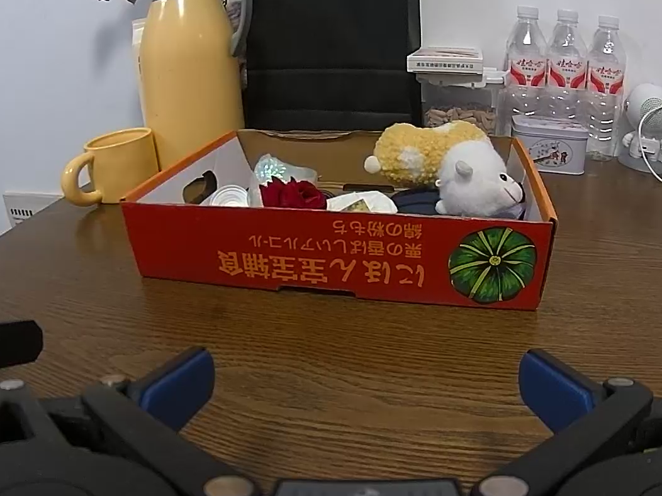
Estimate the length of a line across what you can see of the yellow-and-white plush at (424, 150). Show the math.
True span ≈ 4.9 cm
Opposite edges: (423, 128), (426, 184)
Span in pixels = √((426 − 423)² + (184 − 128)²) = 56 px
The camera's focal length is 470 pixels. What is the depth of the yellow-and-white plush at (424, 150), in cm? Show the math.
Distance from the camera = focal length × true span / span in pixels = 470 × 4.9 / 56 = 41.1 cm
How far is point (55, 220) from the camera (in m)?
0.493
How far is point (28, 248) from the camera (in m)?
0.429
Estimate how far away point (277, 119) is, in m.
0.687
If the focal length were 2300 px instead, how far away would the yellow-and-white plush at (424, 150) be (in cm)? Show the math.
Distance from the camera = focal length × true span / span in pixels = 2300 × 4.9 / 56 = 201.2 cm
